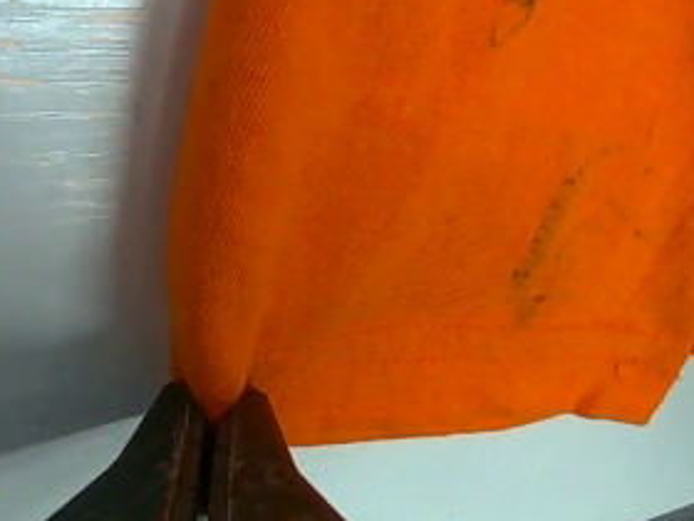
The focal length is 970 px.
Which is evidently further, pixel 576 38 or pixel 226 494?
pixel 576 38

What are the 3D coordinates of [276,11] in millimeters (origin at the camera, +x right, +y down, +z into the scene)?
(-9, -30, 117)

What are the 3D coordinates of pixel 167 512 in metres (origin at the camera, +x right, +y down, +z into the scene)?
(-0.017, 0.024, 0.092)

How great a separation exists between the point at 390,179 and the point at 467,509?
0.108 metres

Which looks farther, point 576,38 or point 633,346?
point 633,346

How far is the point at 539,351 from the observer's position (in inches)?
7.38

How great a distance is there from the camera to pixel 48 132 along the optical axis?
114 millimetres

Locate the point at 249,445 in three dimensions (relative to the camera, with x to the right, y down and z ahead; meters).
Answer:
(-0.012, 0.022, 0.113)

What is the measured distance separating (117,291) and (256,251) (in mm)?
21

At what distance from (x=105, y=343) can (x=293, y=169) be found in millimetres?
37

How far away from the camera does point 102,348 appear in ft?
0.451

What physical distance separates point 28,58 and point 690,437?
215 millimetres

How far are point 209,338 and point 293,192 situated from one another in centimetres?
2.4

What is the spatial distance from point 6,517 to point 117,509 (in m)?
0.062

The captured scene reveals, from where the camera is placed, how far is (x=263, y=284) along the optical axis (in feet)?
0.446

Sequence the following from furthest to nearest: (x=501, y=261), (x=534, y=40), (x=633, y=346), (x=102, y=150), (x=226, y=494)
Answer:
1. (x=633, y=346)
2. (x=501, y=261)
3. (x=534, y=40)
4. (x=102, y=150)
5. (x=226, y=494)

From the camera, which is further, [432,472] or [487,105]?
[432,472]

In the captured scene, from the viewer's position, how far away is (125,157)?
0.122 m

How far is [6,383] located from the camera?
0.131 meters

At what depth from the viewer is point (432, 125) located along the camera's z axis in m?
0.141

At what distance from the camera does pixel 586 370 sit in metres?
0.199

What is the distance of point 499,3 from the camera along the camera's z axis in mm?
138

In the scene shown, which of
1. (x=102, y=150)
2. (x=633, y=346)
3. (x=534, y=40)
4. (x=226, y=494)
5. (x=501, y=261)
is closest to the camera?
(x=226, y=494)
